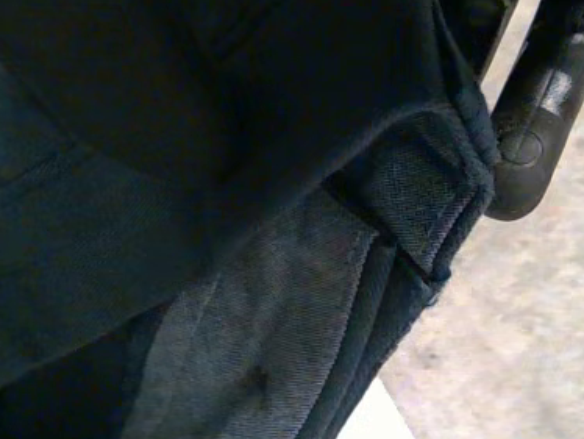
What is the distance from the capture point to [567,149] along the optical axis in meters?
0.639

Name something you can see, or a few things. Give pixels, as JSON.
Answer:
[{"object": "waistband", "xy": [414, 197]}]

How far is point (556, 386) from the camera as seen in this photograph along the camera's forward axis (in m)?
0.649

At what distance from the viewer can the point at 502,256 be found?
679 millimetres

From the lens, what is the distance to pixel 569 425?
0.643 m

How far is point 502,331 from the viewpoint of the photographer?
68.0 cm

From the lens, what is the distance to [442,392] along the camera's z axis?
0.719 meters
